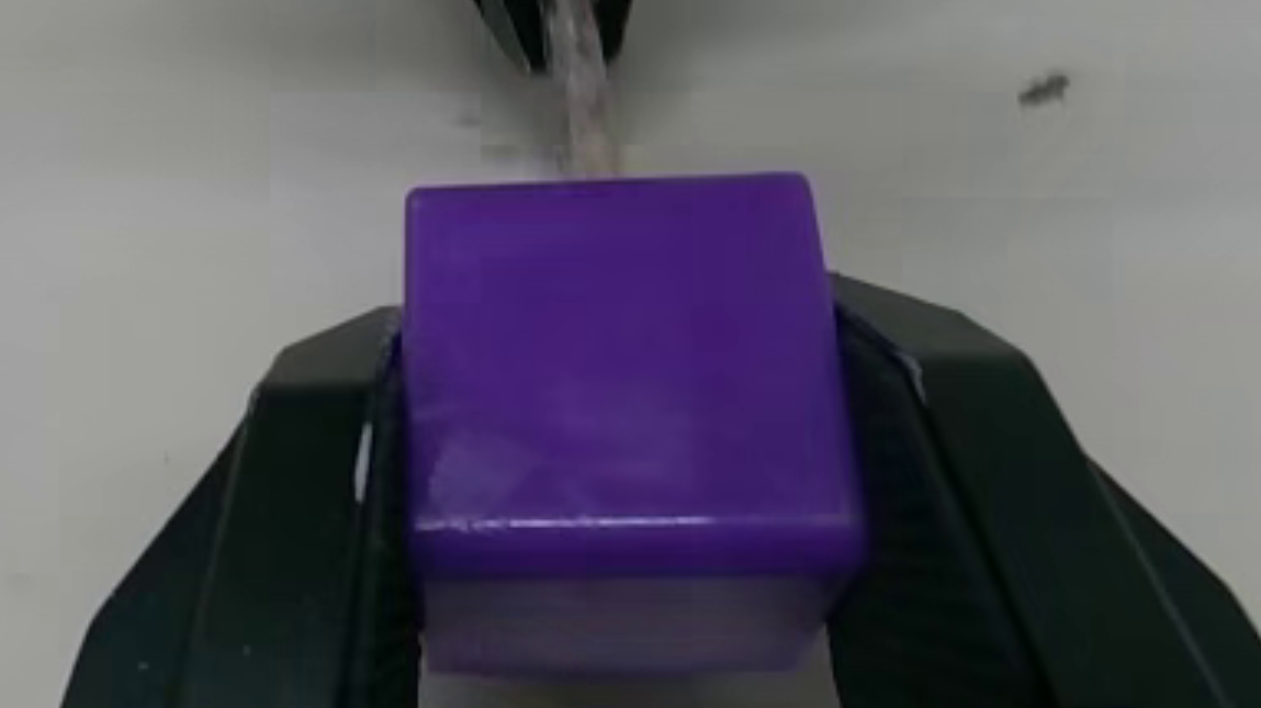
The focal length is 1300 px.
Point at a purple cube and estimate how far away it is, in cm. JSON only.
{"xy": [630, 367], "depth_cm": 8.2}
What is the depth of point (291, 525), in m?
0.068
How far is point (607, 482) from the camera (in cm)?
7.8
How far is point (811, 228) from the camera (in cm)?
8.8
